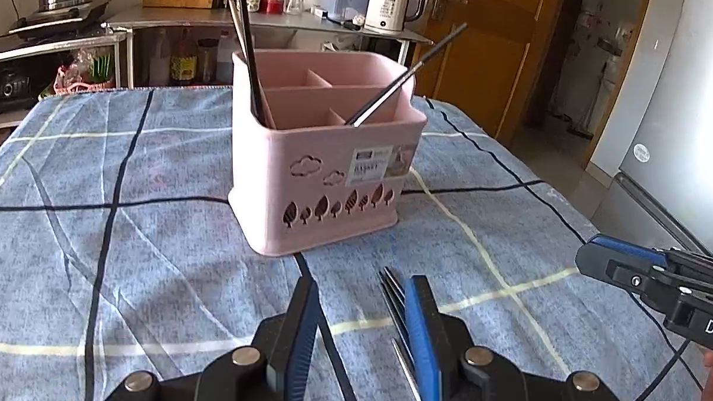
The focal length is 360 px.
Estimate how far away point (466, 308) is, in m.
0.274
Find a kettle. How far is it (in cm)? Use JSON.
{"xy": [386, 15], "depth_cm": 121.0}
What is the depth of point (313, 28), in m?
1.138
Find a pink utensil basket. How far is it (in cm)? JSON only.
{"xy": [314, 180], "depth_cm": 26.8}
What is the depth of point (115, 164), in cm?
32.5
